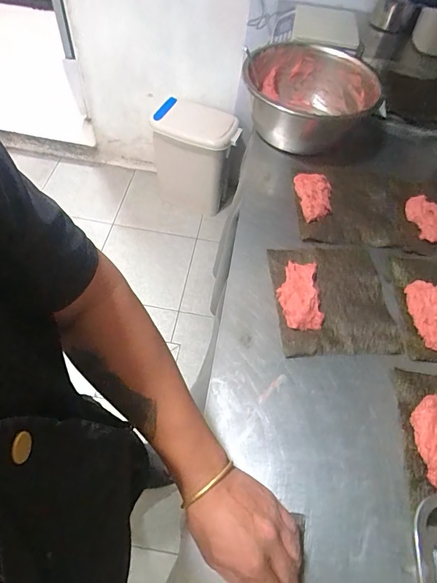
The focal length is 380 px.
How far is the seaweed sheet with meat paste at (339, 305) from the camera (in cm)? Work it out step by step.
Edges: (279, 326), (397, 326)
Actual span: about 19.0 cm
Span in pixels = 397 - 279 = 118 px
Distance from the camera = focal length * actual span / span in pixels = 380 * 19.0 / 118 = 61.2 cm
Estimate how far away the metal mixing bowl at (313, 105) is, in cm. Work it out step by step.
Edges: (246, 87), (382, 87)
Actual span: about 30.0 cm
Span in pixels = 382 - 246 = 136 px
Distance from the camera = focal length * actual span / span in pixels = 380 * 30.0 / 136 = 83.8 cm
